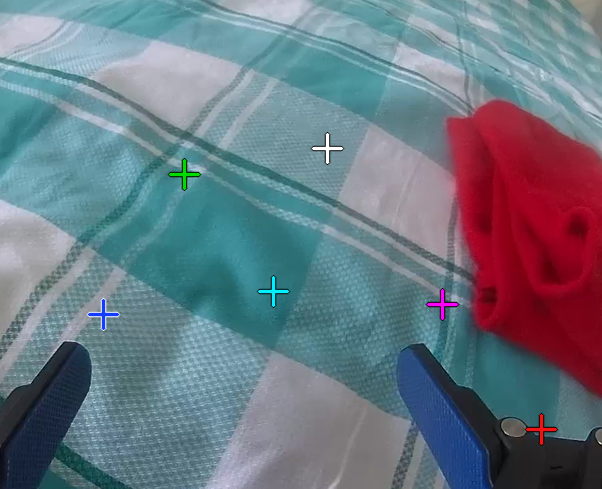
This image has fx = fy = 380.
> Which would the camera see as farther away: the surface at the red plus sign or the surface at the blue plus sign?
the surface at the red plus sign
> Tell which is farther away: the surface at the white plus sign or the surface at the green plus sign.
the surface at the white plus sign
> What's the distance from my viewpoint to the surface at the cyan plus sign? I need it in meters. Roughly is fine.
0.17 m
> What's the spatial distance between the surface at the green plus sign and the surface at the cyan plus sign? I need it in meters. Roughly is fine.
0.08 m
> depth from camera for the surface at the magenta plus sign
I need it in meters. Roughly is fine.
0.19 m
